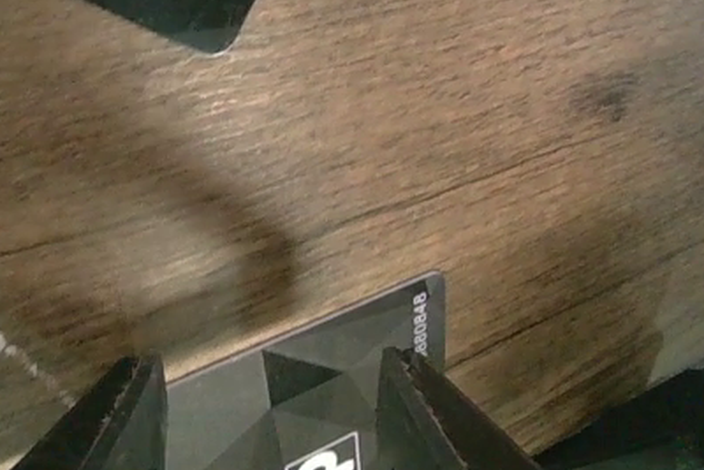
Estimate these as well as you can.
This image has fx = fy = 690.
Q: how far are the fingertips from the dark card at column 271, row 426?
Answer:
Around 23 mm to the dark card at column 271, row 426.
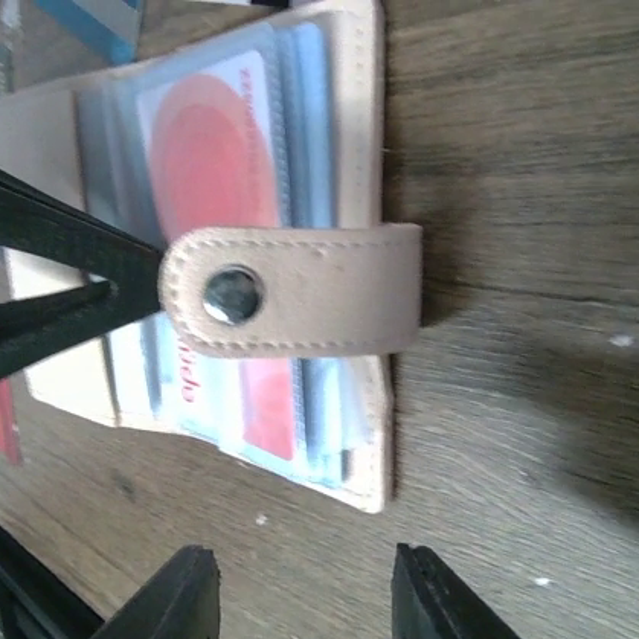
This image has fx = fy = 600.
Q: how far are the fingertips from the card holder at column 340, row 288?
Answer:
Around 48 mm to the card holder at column 340, row 288.
